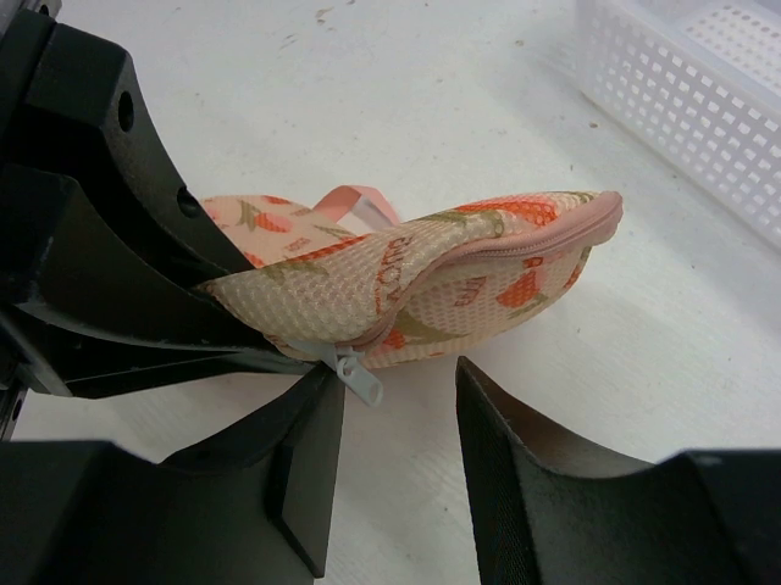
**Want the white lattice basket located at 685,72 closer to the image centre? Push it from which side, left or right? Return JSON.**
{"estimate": "right"}

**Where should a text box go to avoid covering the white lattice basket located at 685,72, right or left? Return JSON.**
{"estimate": "left"}

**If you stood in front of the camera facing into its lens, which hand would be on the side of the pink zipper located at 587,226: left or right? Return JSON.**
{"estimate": "left"}

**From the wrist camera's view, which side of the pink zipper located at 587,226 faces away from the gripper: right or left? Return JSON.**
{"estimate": "right"}

